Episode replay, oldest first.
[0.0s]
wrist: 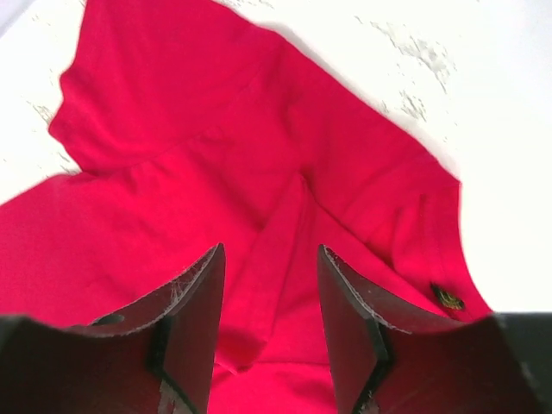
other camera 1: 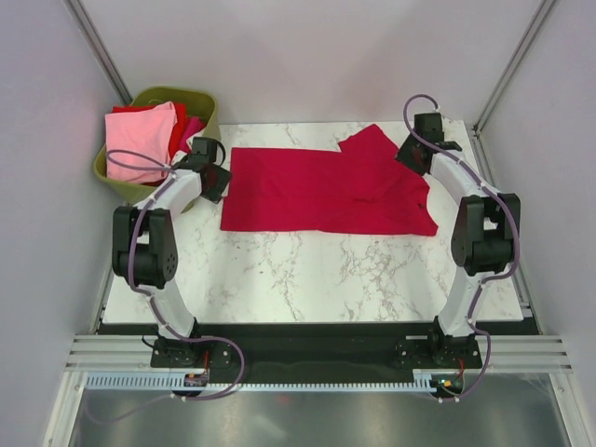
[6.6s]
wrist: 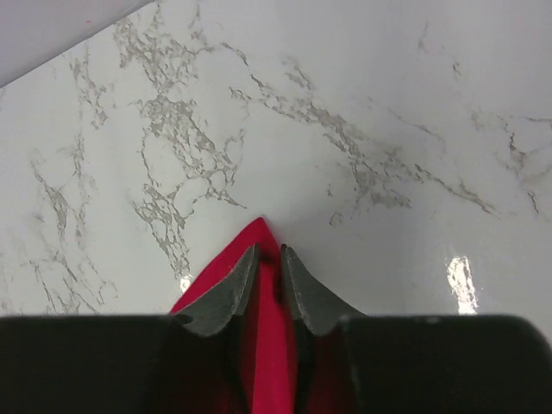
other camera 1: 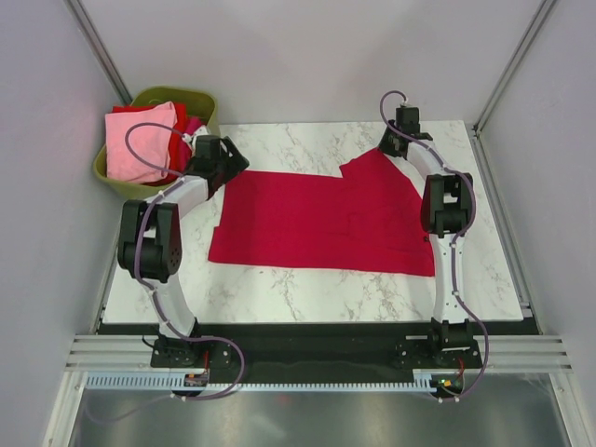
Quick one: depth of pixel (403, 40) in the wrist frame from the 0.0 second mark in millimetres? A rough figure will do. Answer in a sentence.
It's roughly 212 mm from the lens.
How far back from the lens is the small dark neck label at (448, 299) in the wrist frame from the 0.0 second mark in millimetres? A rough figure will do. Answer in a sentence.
It's roughly 217 mm from the lens.
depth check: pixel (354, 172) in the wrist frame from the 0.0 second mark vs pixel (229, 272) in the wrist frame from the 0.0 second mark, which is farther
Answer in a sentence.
That's pixel (229, 272) in the wrist frame from the 0.0 second mark.
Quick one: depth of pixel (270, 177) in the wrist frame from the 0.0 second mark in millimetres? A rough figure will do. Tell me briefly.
Roughly 248 mm.
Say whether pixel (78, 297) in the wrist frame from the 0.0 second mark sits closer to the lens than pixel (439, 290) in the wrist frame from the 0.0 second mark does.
No
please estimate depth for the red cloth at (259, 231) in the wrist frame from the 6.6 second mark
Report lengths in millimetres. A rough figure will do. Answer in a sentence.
It's 156 mm away.
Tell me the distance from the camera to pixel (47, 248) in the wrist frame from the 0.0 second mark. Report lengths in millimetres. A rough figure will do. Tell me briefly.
324 mm, roughly.
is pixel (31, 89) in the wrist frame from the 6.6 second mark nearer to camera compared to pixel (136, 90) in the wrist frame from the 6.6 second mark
No
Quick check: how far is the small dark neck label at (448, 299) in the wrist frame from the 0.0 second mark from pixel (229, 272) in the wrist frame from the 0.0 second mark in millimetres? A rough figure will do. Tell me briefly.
approx 158 mm
